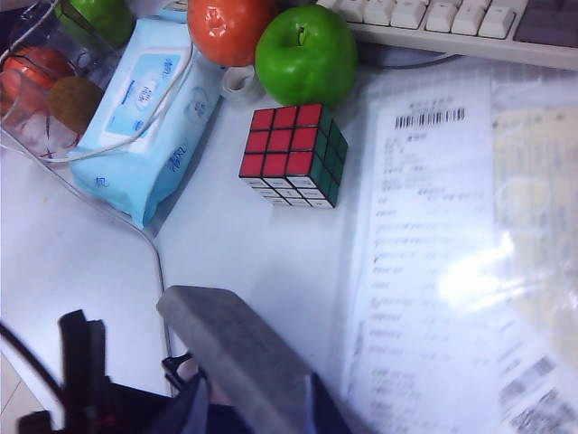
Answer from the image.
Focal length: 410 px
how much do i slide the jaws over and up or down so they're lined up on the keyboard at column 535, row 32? 6.3in right / 1.7in up.
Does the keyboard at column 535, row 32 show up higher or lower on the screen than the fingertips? Higher.
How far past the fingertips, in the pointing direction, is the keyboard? 9.0in.
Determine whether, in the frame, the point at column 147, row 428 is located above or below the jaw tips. Below.
